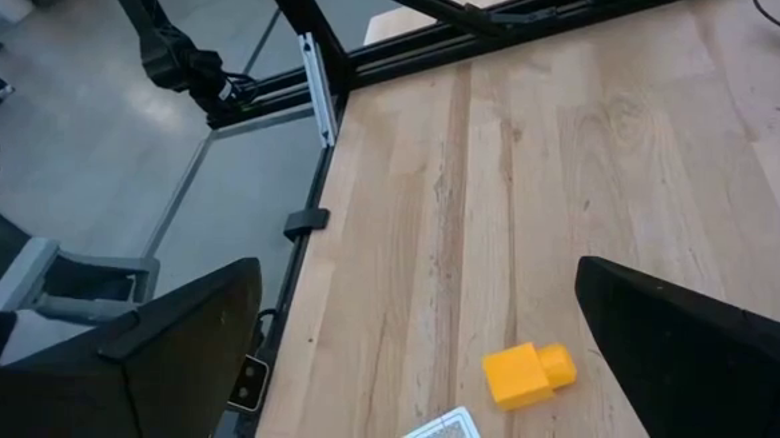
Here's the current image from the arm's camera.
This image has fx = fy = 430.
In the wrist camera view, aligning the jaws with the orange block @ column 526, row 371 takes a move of 9.1 centimeters to the right and 15.4 centimeters down.
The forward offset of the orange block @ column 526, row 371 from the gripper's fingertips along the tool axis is 13.5 centimeters.
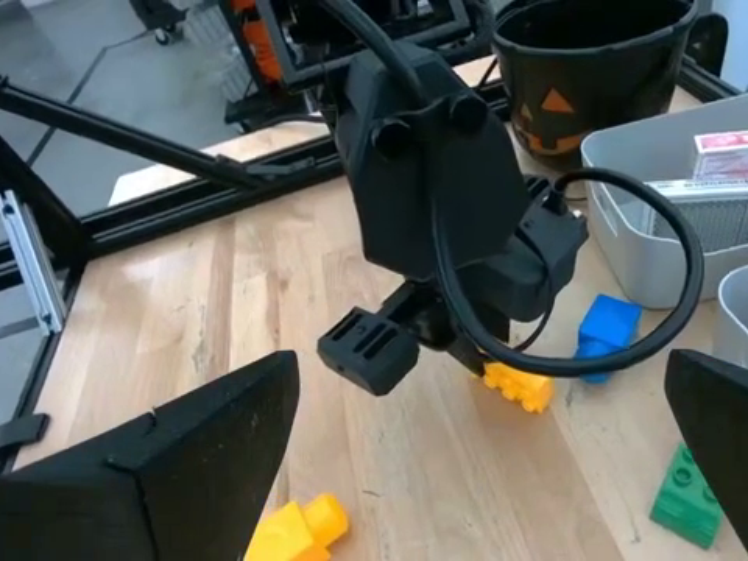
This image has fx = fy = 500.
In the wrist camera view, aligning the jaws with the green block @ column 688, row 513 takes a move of 12.7 centimeters to the right and 15.4 centimeters down.
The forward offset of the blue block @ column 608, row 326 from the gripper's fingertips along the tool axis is 21.3 centimeters.
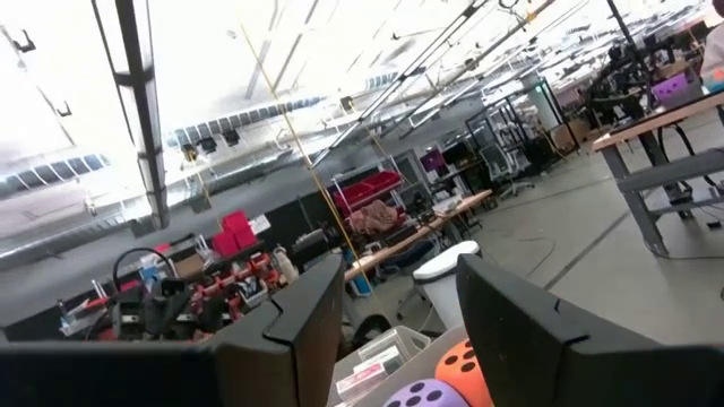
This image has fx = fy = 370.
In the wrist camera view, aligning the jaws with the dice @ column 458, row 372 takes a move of 8.6 centimeters to the right and 23.5 centimeters down.
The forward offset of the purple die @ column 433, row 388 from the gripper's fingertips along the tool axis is 18.5 centimeters.
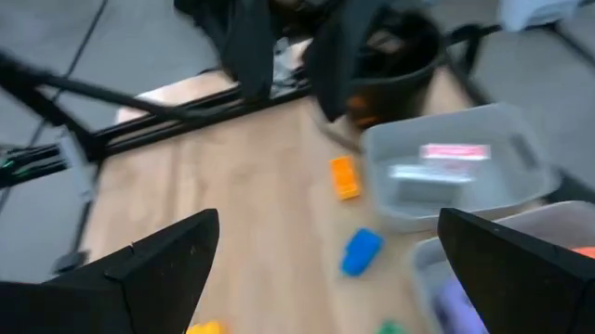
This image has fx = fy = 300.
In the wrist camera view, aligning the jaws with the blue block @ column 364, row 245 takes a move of 7.3 centimeters to the right and 16.9 centimeters down.
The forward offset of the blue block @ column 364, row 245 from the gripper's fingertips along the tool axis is 22.8 centimeters.
